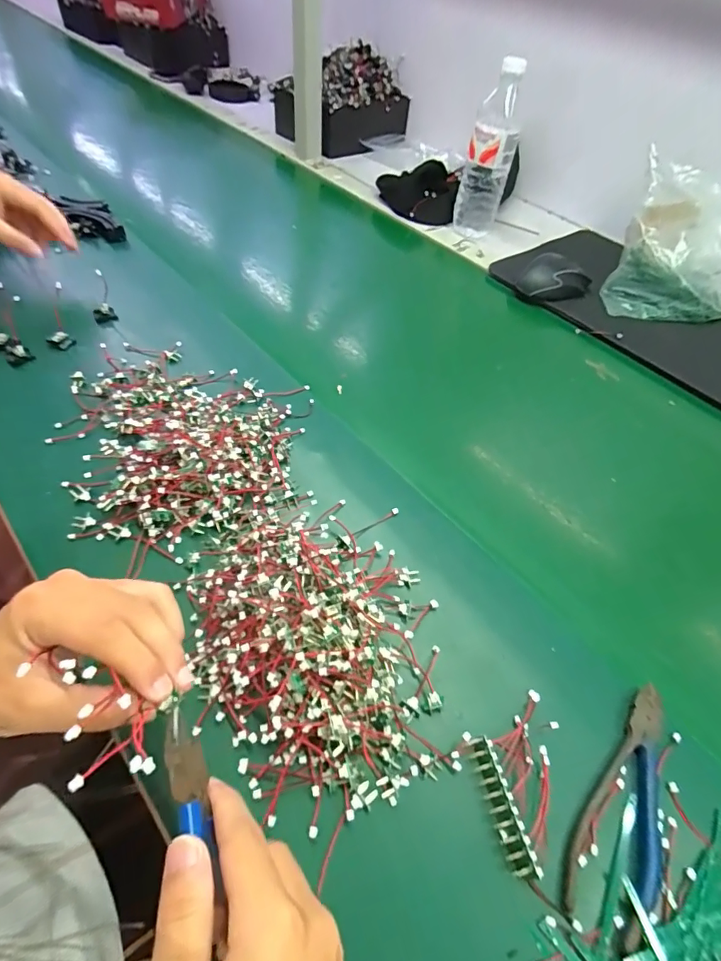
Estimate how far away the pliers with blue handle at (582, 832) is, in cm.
29.7
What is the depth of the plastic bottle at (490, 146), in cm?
73.5
